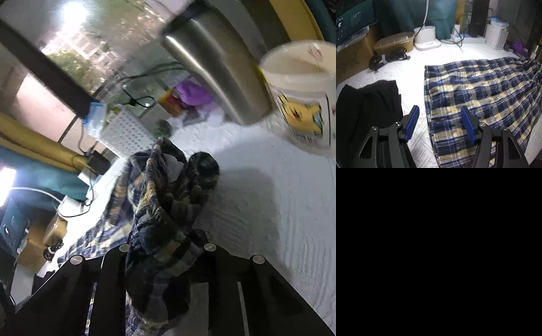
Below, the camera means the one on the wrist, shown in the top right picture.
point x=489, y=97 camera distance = 16.4 cm
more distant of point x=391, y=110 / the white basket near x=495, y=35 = The white basket near x=495, y=35
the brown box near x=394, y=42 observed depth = 24.2 cm
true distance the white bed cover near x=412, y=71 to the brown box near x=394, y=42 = 13.6 cm
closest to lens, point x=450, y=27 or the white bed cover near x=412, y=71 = The white bed cover near x=412, y=71
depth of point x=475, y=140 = 5.9 cm
